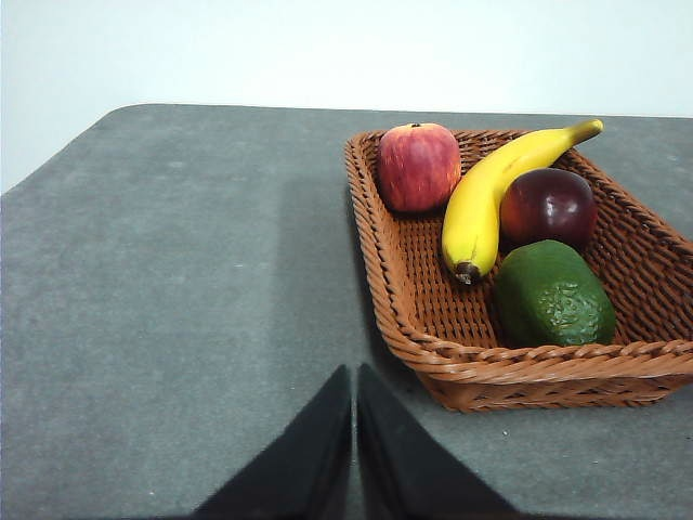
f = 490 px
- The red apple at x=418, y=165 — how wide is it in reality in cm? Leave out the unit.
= 6.6
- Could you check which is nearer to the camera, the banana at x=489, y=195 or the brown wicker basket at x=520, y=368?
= brown wicker basket
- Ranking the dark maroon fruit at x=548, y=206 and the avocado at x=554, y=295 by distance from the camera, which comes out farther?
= dark maroon fruit
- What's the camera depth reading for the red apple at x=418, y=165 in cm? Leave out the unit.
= 37.3
